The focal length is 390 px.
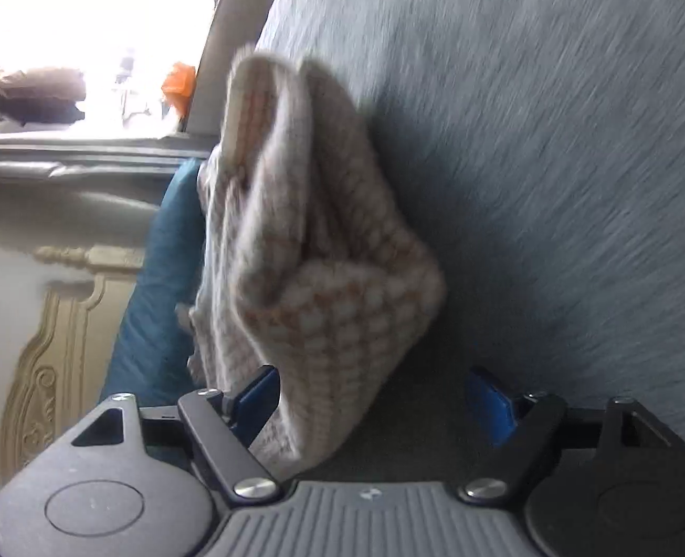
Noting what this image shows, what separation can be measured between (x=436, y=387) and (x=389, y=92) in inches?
7.62

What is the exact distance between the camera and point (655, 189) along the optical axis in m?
0.089

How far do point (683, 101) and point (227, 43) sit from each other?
6.310ft

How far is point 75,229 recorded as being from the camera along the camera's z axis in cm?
174.6

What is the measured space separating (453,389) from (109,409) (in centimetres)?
14.3

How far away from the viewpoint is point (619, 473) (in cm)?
5.6

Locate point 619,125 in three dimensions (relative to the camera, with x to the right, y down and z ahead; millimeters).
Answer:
(91, -53, 100)

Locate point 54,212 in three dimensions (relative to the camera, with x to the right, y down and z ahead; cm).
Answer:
(-157.7, -37.3, 169.7)

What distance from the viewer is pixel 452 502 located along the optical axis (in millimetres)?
60

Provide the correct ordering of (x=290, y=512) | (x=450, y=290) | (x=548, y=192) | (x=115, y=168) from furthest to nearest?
1. (x=115, y=168)
2. (x=450, y=290)
3. (x=548, y=192)
4. (x=290, y=512)

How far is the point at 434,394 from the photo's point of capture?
0.184 metres

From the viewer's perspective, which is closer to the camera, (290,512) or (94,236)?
(290,512)

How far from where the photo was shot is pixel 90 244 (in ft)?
5.815

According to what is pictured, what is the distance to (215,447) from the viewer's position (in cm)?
7.9

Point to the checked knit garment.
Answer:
(310, 270)

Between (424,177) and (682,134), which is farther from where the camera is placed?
(424,177)

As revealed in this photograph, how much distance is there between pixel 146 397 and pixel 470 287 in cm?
105.6

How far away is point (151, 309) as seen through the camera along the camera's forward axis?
3.517 ft
